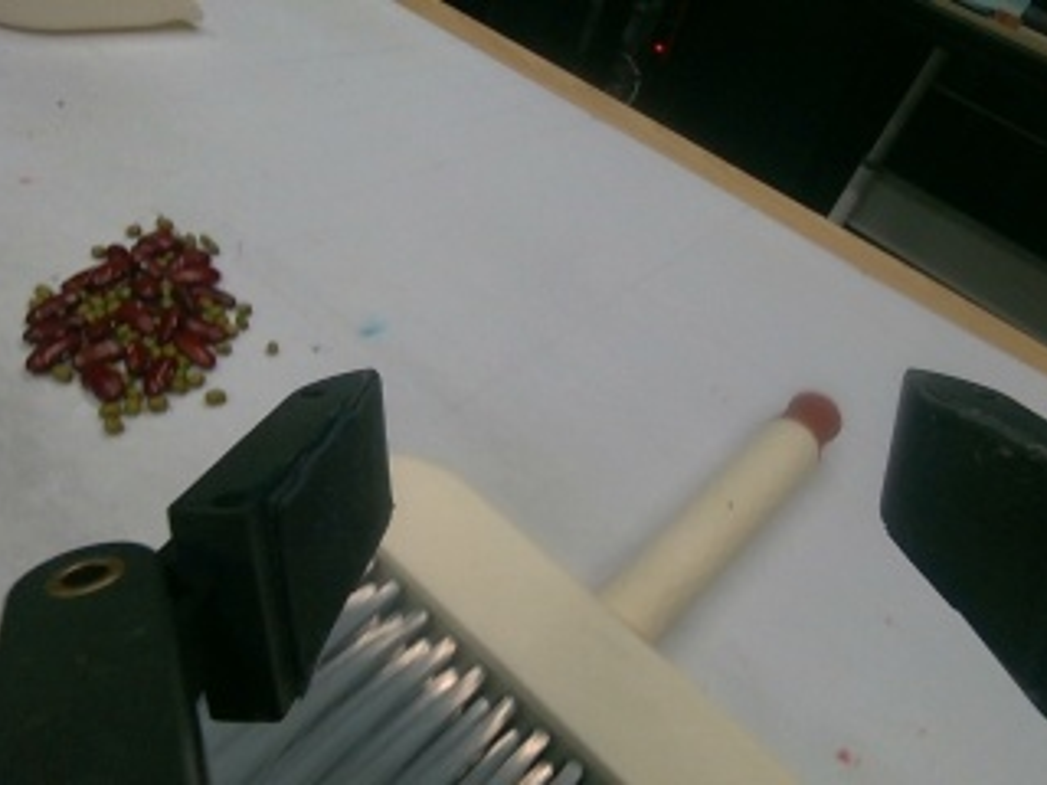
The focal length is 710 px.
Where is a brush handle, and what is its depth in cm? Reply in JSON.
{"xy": [646, 596], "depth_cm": 18.9}
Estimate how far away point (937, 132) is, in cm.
144.6
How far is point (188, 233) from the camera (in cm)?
25.8
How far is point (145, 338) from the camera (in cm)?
21.7
